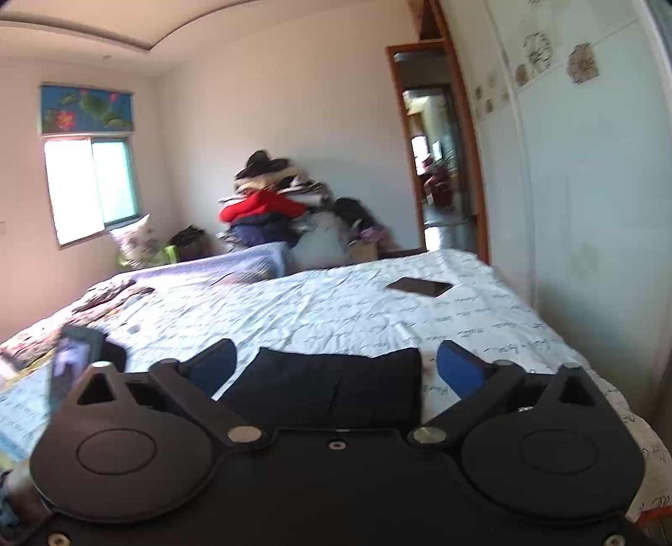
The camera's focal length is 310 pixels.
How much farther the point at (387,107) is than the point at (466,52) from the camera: 1.3 m.
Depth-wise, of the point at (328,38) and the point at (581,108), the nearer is the point at (581,108).
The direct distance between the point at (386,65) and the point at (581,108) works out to 2.5 m.
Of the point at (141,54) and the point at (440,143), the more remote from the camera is the point at (440,143).
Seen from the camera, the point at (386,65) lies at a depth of 2.5 m.
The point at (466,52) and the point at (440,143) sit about 3.3 m from each other.
